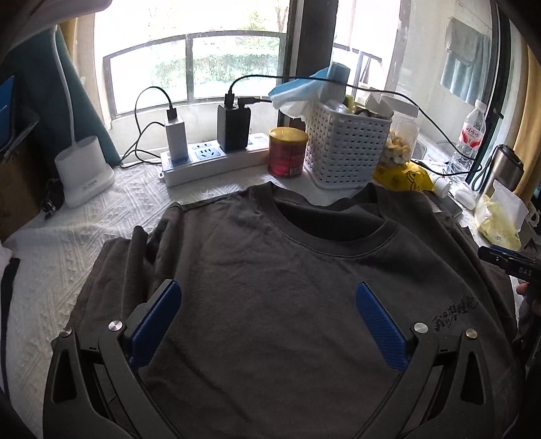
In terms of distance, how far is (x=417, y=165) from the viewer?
28.1 cm

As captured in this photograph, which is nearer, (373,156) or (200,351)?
(200,351)

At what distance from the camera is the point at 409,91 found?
135.1 centimetres

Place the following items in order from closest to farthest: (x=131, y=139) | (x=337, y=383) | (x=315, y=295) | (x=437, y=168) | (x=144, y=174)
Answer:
(x=337, y=383) < (x=315, y=295) < (x=144, y=174) < (x=437, y=168) < (x=131, y=139)

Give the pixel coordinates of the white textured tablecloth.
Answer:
(68, 243)

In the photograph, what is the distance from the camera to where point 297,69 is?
0.285 m

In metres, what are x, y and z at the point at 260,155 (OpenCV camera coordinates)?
(-0.012, -0.104, 0.304)

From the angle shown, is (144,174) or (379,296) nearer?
(379,296)

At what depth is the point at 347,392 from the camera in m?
0.107

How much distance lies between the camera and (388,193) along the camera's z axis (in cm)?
25.0

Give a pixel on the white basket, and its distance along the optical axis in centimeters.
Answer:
[345, 149], 23.7 centimeters

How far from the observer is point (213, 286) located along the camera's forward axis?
16.6cm

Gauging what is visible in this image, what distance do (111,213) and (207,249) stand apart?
0.511ft

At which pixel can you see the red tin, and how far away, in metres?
(287,152), 0.266 metres

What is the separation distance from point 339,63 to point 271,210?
0.211 meters

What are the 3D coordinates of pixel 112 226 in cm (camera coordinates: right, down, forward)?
(-19.1, 0.4, 20.3)

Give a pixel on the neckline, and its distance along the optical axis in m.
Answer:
(335, 233), 0.208 m

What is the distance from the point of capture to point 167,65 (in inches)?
45.57

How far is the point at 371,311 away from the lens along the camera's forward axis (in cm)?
8.7

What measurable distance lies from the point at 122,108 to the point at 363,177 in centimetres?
199.1

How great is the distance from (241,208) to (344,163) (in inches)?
5.71
